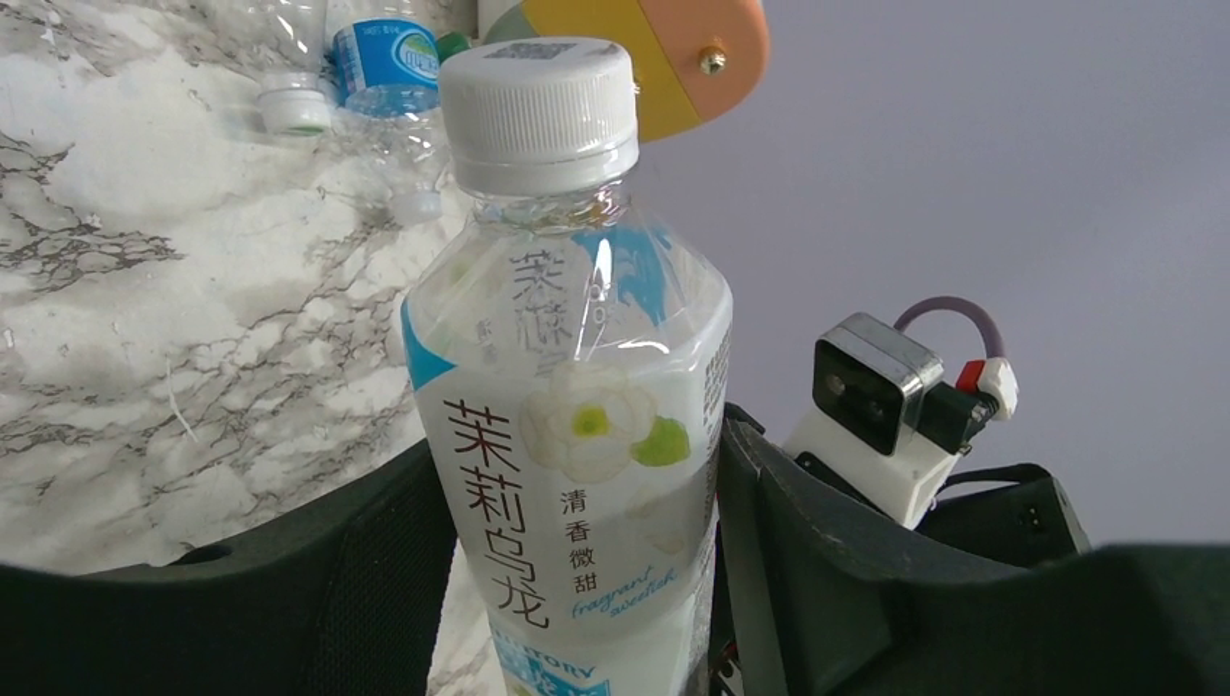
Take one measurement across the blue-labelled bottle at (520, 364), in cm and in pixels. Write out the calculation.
Real size ≈ 5.6 cm
Edge pixels: (408, 356), (726, 379)
Size in pixels = √((726 - 408)² + (379 - 356)²) = 319 px
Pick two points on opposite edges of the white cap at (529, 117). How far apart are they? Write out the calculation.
Real size ≈ 3.0 cm
Edge pixels: (445, 128), (635, 104)
Size in pixels = √((635 - 445)² + (128 - 104)²) = 192 px
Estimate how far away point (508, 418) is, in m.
0.10
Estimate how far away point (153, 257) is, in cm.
28.3
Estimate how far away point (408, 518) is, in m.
0.10
